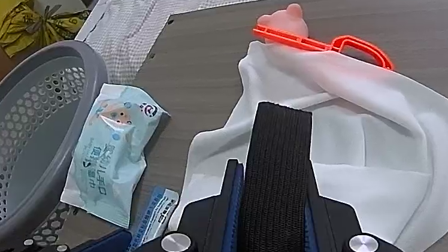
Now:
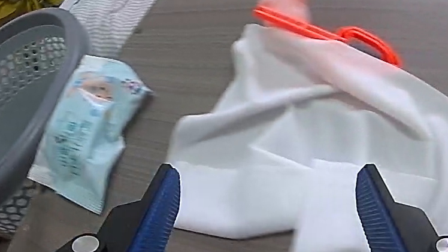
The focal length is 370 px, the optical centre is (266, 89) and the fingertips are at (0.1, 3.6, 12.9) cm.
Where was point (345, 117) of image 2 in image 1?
[343, 122]
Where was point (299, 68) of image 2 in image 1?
[299, 79]
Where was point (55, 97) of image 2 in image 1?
[79, 125]
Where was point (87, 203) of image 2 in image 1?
[116, 219]
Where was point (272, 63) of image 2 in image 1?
[275, 77]
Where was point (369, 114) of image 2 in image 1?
[365, 117]
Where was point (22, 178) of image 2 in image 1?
[55, 201]
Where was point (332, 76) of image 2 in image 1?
[328, 85]
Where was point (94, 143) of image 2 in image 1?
[118, 164]
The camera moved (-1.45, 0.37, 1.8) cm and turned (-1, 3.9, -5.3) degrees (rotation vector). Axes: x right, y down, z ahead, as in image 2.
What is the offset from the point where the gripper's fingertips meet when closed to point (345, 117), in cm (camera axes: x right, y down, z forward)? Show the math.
In image 1: (343, 122)
Lens distortion: small
With the camera's turn undone = (343, 122) rotated by (1, -3.9, 5.3) degrees = (314, 121)
Disparity in x = 314 - 345 = -31 px
Pixels from centre = 314 - 266 = 48 px
Depth = (focal length * move right - pixels from centre * move ahead) / disparity = (370 * (-1.45) - 48 * 1.8) / (-31) = (-536.5 - 86.4) / (-31) = -622.9 / (-31) = 20.1 cm
Right of the camera = (x - centre x) * depth / focal length = (345 - 266) * 20.1 / 370 = 4.3 cm
Down from the camera = (y - centre y) * depth / focal length = (117 - 89) * 20.1 / 370 = 1.5 cm
Offset = (right, down, depth) - fingertips = (4.3, 1.5, 20.1) - (0.1, 3.6, 12.9) = (4.2, -2.1, 7.2) cm
Between the fingers? no
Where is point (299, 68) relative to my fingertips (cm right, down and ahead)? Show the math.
In image 1: (299, 79)
Lens distortion: small
With the camera's turn undone = (299, 79) rotated by (1, -3.9, 5.3) degrees = (275, 75)
Disparity in x = 275 - 299 = -24 px
Pixels from centre = 275 - 266 = 9 px
Depth = (focal length * move right - pixels from centre * move ahead) / disparity = (370 * (-1.45) - 9 * 1.8) / (-24) = (-536.5 - 16.2) / (-24) = -552.7 / (-24) = 23.0 cm
Right of the camera = (x - centre x) * depth / focal length = (299 - 266) * 23.0 / 370 = 2.1 cm
Down from the camera = (y - centre y) * depth / focal length = (68 - 89) * 23.0 / 370 = -1.3 cm
Offset = (right, down, depth) - fingertips = (2.1, -1.3, 23.0) - (0.1, 3.6, 12.9) = (2.0, -4.9, 10.1) cm
Between the fingers? no
